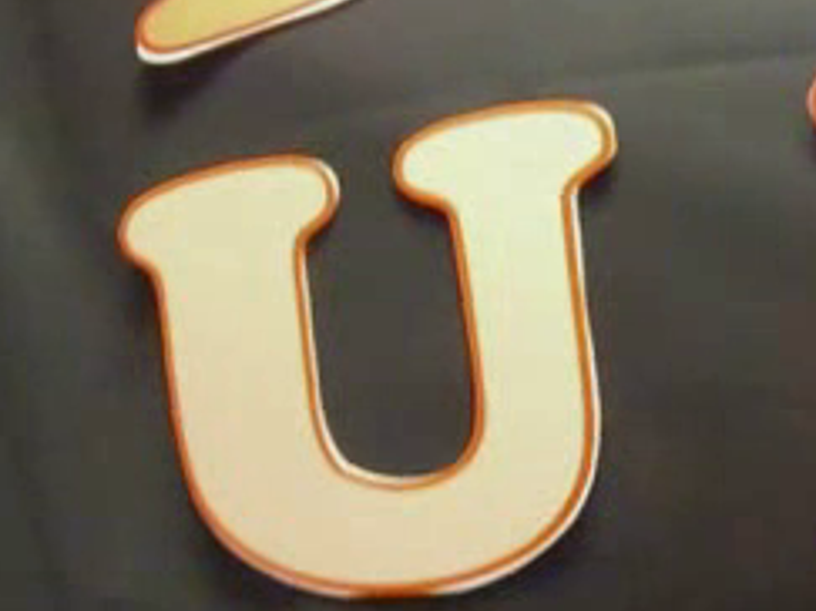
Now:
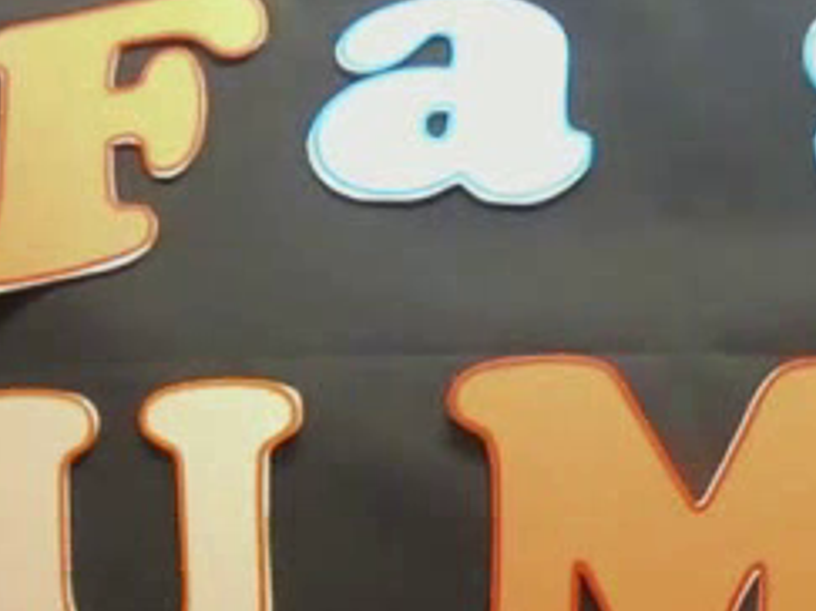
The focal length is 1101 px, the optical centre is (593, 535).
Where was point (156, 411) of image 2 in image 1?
[416, 158]
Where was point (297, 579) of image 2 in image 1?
[627, 355]
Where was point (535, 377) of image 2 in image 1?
out of view
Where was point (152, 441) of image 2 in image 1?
[415, 198]
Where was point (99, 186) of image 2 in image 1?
out of view
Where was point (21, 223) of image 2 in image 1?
out of view
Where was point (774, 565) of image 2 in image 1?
out of view
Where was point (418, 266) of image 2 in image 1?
out of view
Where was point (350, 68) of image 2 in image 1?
out of view
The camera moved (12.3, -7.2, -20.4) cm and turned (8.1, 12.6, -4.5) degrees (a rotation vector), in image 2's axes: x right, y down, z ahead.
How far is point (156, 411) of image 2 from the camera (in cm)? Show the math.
Same point in image 1: (416, 158)
Lens distortion: too large to triangulate
Estimated depth ≈ 85.2 cm
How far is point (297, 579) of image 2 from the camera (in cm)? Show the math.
Same point in image 1: (627, 355)
Lens distortion: too large to triangulate
Estimated depth ≈ 85.2 cm
